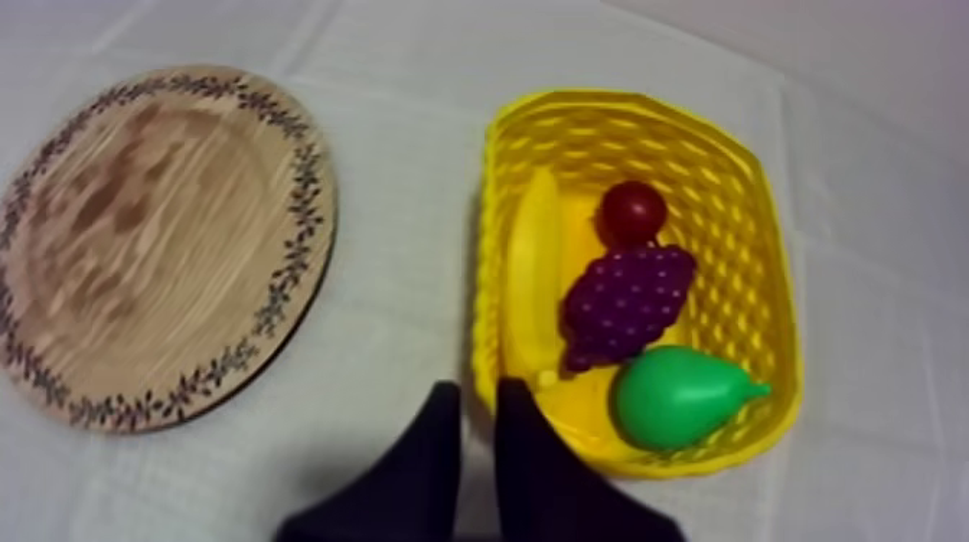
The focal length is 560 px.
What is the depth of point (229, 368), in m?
0.311
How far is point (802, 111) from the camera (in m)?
0.505
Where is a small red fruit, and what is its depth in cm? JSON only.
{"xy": [633, 211], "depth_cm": 36.6}
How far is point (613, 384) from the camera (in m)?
0.348
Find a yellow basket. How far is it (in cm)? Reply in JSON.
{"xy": [636, 107], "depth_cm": 33.2}
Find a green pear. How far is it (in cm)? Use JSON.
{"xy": [674, 398], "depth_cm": 28.6}
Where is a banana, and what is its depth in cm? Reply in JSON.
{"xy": [534, 274], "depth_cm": 32.6}
